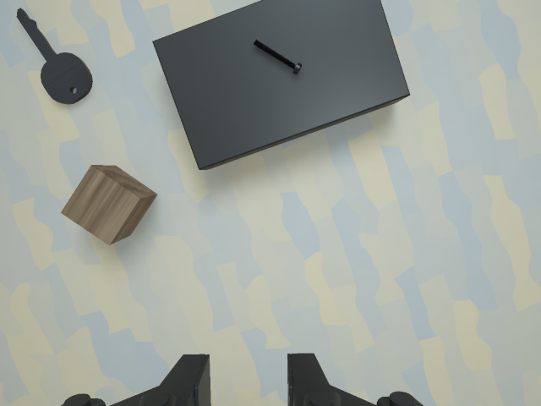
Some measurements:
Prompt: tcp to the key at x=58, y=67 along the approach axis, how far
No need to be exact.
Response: 14 cm more.

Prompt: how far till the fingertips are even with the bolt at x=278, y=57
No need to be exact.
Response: 11 cm more.

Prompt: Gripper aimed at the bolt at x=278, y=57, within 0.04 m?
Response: no

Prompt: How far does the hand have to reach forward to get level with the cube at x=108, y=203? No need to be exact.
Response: Approximately 11 cm.

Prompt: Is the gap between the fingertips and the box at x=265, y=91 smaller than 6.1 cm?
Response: no

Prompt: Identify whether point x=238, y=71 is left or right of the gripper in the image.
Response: Point x=238, y=71? left.

